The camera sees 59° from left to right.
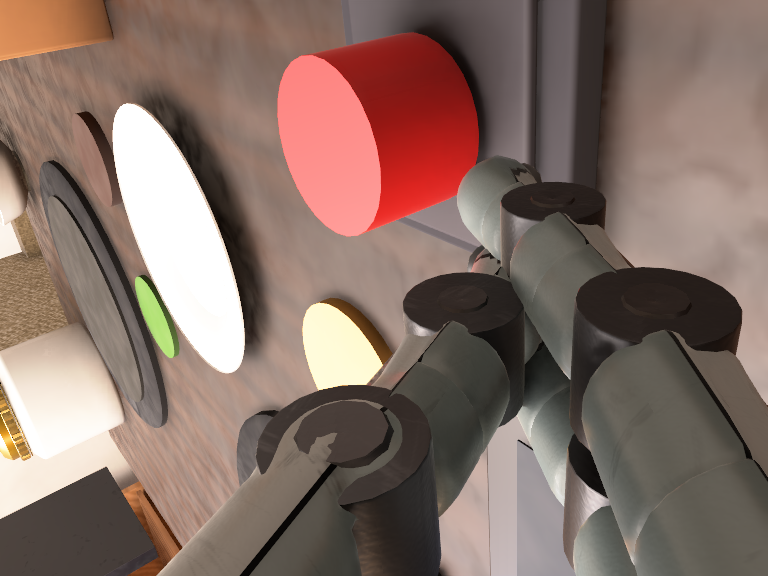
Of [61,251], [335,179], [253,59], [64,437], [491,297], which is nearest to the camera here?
[491,297]

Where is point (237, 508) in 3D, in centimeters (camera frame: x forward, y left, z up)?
(6.9, 1.5, -2.2)

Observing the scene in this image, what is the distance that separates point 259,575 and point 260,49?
0.326 meters

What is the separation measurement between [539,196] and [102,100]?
0.599m

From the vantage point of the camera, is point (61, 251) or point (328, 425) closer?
point (328, 425)

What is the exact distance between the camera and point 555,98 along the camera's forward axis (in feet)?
0.630

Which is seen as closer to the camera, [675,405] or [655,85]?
[675,405]

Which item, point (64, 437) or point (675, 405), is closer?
point (675, 405)

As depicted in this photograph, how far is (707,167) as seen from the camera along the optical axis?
179 mm

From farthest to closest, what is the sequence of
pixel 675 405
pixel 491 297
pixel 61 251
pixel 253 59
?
1. pixel 61 251
2. pixel 253 59
3. pixel 491 297
4. pixel 675 405

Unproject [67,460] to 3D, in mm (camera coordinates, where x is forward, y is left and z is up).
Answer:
(2912, 1353, -737)

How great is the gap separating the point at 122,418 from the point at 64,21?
89.8cm

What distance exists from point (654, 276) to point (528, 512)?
0.757ft

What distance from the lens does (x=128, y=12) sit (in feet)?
1.572

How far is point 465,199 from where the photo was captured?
12.5 cm

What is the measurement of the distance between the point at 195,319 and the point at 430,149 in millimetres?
426

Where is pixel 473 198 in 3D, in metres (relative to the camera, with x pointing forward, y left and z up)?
(0.122, -0.016, 0.016)

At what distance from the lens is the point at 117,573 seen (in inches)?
81.52

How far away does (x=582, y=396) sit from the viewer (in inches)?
3.13

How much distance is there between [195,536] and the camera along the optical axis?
6.8 centimetres

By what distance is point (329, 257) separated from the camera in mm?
370

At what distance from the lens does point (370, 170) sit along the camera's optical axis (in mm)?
193

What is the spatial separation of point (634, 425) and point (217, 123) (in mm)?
401
